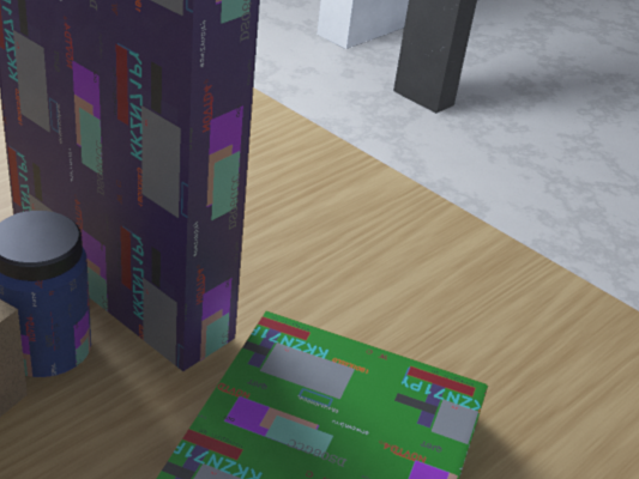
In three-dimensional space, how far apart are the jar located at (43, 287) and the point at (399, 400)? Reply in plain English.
The distance of the jar located at (43, 287) from the point at (399, 400) is about 23.4 cm.
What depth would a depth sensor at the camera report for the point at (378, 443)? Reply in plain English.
The z-distance from the camera to the point at (378, 443) is 56.9 cm.
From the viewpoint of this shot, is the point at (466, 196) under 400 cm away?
Yes
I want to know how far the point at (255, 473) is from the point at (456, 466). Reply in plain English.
The distance of the point at (255, 473) from the point at (456, 466) is about 11.9 cm.
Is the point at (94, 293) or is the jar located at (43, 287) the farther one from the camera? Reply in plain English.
Measured from the camera, the farther of the point at (94, 293) and the jar located at (43, 287) is the point at (94, 293).
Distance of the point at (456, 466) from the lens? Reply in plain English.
The camera's distance to the point at (456, 466) comes out to 56.2 cm.
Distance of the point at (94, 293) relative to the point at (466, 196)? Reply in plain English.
Measured point to point, the point at (466, 196) and the point at (94, 293) are 145.5 cm apart.
